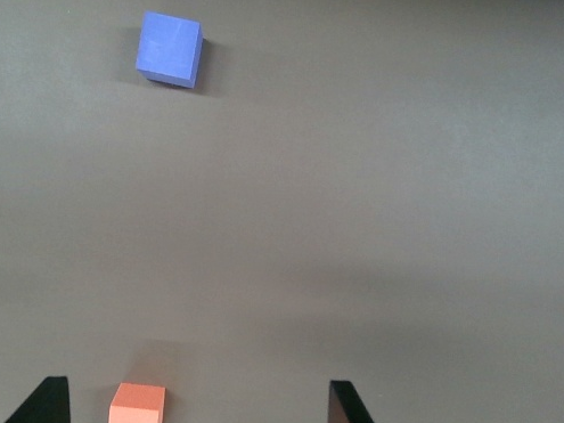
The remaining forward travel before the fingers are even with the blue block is 33.0 cm.
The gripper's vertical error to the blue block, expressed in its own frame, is 21.2 cm up.
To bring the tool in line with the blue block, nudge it left.
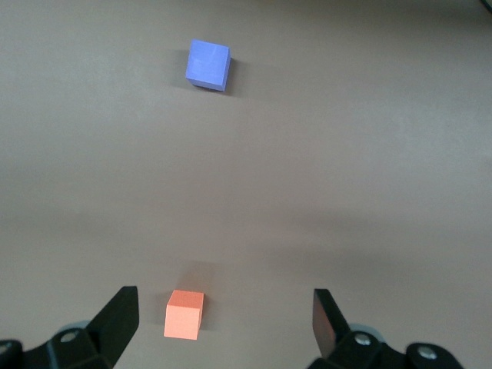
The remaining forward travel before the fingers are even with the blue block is 32.9 cm.
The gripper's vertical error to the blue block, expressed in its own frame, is 22.1 cm up.
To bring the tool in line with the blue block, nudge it left.
